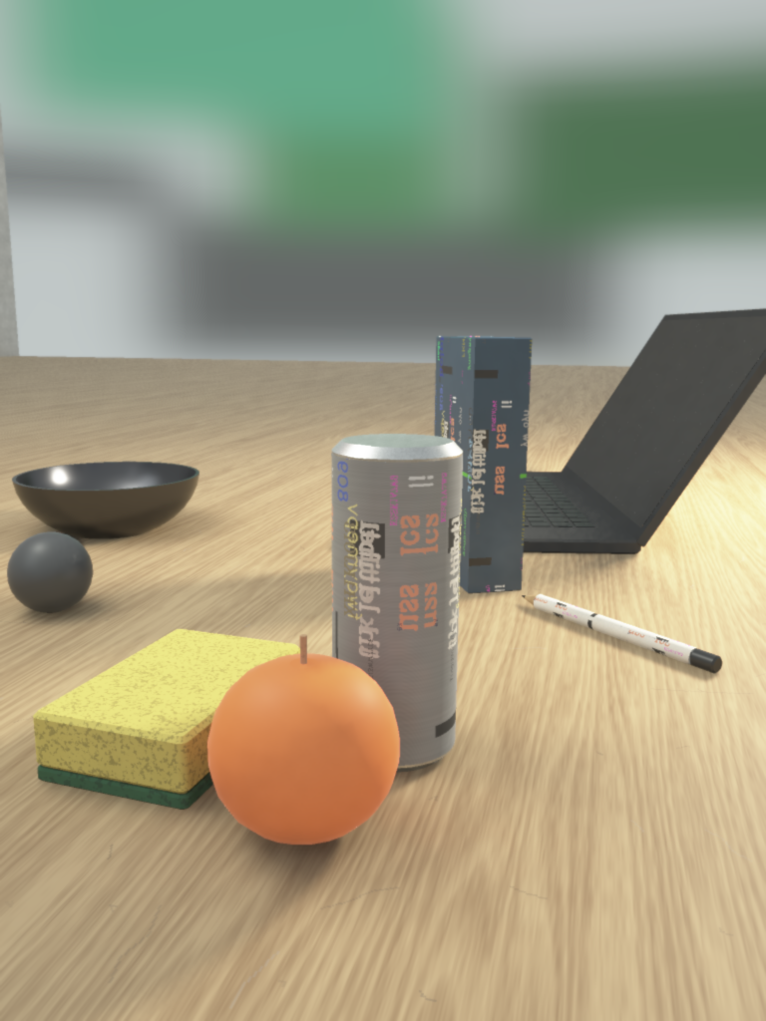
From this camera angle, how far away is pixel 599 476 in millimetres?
894

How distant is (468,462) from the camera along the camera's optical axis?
586 millimetres

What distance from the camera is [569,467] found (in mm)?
1027

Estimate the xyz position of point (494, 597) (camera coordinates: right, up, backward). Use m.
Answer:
(0.076, -0.059, -0.590)

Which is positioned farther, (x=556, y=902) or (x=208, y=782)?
(x=208, y=782)

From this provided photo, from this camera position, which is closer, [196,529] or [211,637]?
[211,637]

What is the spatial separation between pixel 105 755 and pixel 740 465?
1.064 meters

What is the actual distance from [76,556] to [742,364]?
53.2 cm

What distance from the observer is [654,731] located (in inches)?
15.52

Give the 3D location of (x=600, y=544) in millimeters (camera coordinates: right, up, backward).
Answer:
(177, -28, -706)

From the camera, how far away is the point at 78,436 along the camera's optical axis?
1456mm

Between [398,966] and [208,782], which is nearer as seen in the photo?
[398,966]

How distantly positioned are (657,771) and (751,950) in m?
0.106

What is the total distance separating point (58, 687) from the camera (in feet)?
1.433

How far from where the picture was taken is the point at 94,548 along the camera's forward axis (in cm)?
71.2

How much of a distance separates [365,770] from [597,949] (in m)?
0.087

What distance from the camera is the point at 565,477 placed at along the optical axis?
3.321 ft
